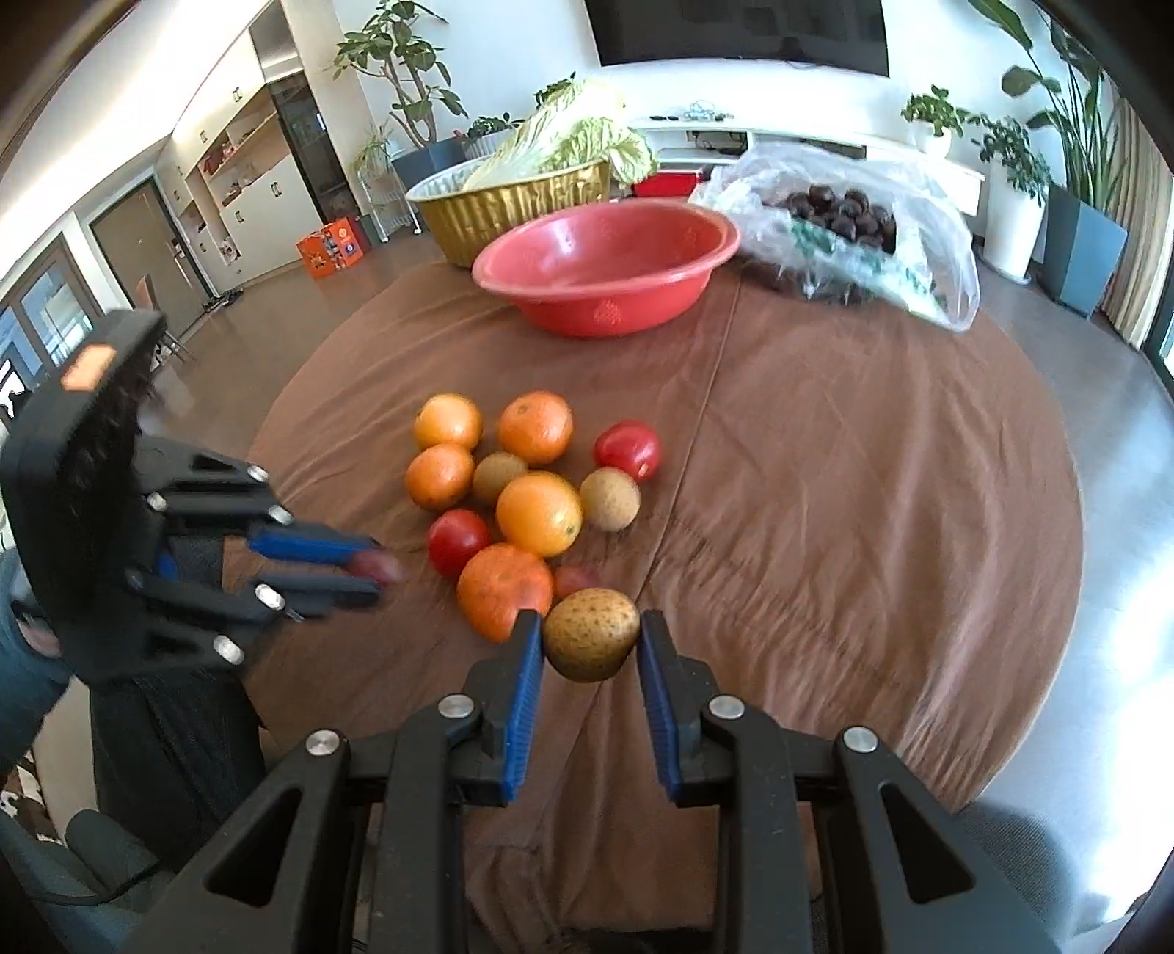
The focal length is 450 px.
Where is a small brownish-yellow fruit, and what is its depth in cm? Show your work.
Pixel: (593, 630)
Endpoints: (591, 588), (591, 682)
Size in the image = 682 - 588 = 94 px
Physical size ≈ 2.5 cm
Depth = focal length × physical size / size in the image = 450 × 2.5 / 94 = 12.0 cm
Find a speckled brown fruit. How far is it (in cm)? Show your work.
Pixel: (499, 468)
Endpoints: (475, 495), (515, 455)
Size in the image = √((515 - 475)² + (495 - 455)²) = 57 px
Physical size ≈ 2.7 cm
Depth = focal length × physical size / size in the image = 450 × 2.7 / 57 = 21.3 cm
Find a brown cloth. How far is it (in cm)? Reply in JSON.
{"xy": [853, 531], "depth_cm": 17.8}
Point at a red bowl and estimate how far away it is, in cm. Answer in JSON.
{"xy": [601, 269], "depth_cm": 35.9}
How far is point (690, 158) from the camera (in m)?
1.565
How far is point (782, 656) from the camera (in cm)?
15.3
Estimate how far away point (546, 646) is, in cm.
11.3
